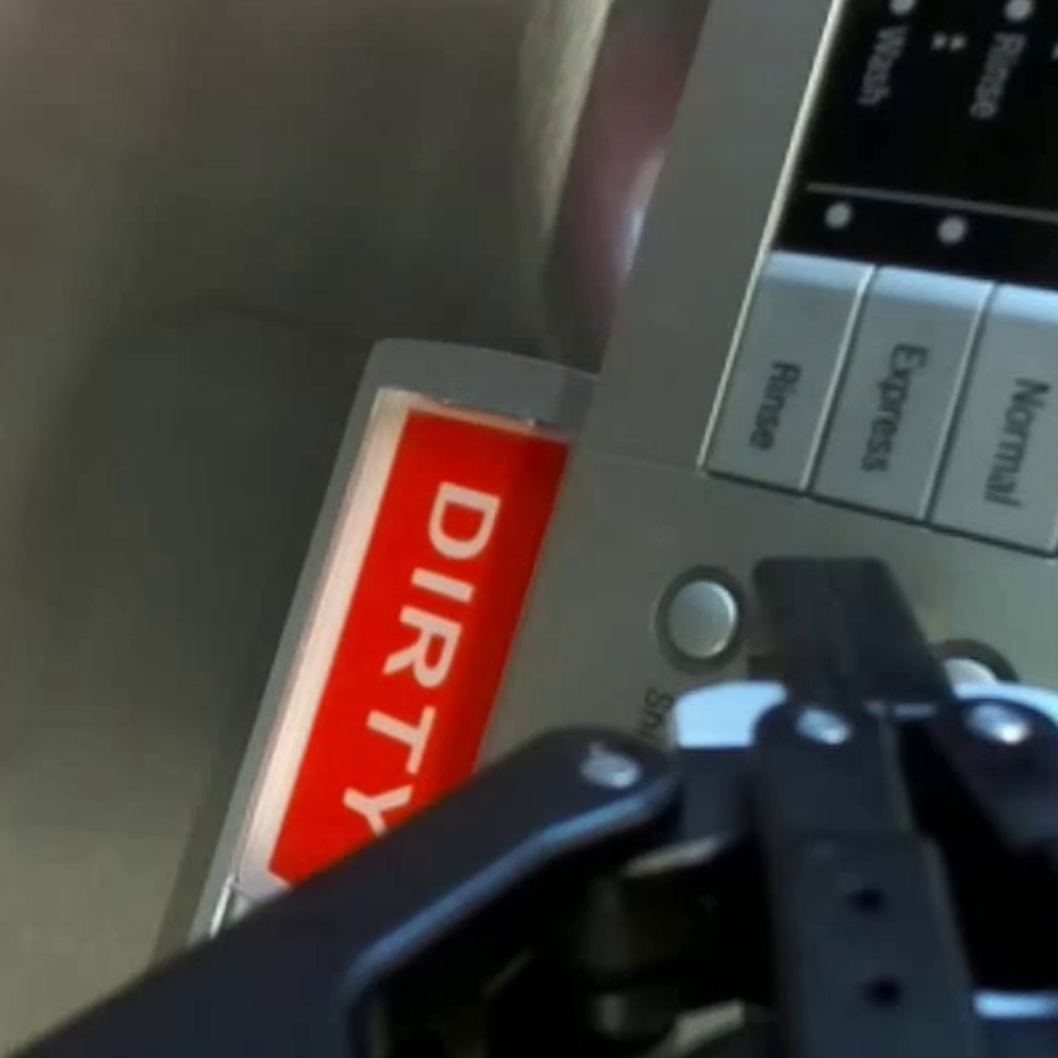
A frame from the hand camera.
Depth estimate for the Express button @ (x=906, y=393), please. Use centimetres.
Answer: Around 18.5 centimetres.
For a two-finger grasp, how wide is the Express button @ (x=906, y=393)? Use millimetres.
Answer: 14 millimetres wide.
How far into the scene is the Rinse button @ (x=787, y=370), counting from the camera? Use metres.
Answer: 0.194 metres from the camera.
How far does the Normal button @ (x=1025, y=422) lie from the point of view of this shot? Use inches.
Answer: Maybe 7.0 inches.
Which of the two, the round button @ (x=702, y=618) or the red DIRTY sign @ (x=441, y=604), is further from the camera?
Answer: The red DIRTY sign lies farther out.
